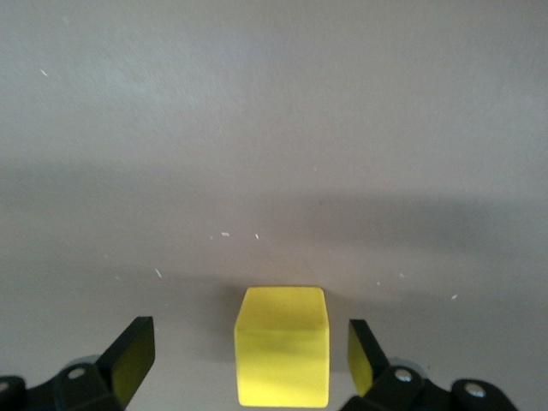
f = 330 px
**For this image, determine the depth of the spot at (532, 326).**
21.0cm

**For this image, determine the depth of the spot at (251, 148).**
20.2cm

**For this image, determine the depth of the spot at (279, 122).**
19.7cm

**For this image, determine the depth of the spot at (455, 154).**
19.3cm

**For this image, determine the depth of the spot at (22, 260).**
22.8cm

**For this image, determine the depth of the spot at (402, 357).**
22.1cm

